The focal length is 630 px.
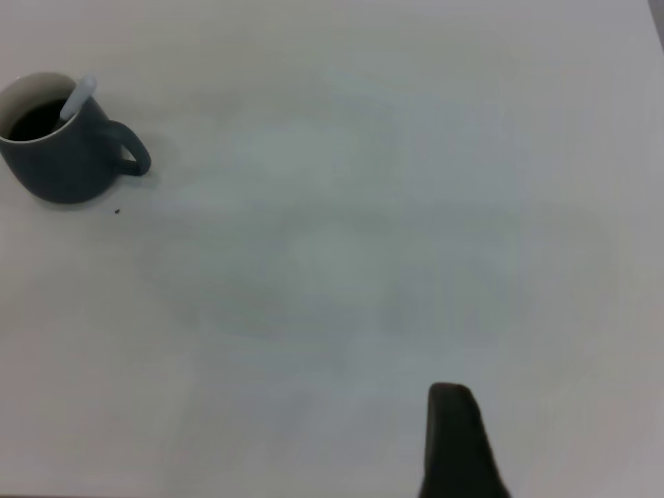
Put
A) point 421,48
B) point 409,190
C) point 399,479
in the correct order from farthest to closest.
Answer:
point 421,48 > point 409,190 > point 399,479

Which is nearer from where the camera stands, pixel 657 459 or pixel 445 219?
pixel 657 459

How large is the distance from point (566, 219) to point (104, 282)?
359 millimetres

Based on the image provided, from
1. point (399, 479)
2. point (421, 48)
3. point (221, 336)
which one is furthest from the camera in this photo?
point (421, 48)

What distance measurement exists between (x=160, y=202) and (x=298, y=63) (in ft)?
0.61

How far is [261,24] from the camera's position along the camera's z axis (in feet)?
1.99

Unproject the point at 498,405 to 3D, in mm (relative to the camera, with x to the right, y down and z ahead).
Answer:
(116, 102, 428)

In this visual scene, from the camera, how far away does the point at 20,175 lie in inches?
19.03

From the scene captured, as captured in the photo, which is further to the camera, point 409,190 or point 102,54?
point 102,54

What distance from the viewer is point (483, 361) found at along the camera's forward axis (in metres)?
0.44

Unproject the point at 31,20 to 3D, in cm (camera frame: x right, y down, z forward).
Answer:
(-28.6, -22.8, 61.8)

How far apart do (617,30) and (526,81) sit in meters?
0.11

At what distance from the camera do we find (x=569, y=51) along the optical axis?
0.58m

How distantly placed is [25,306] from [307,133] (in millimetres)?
261

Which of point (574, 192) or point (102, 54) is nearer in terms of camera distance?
point (574, 192)

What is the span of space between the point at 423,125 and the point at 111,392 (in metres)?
0.33

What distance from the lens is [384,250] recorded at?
19.15 inches

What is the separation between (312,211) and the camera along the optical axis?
50.5cm

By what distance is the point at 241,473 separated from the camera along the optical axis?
16.16 inches

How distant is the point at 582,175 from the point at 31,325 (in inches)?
17.34

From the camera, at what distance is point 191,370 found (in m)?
0.44

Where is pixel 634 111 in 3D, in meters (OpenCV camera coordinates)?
(0.264, -0.122, 0.545)

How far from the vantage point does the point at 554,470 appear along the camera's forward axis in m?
0.41
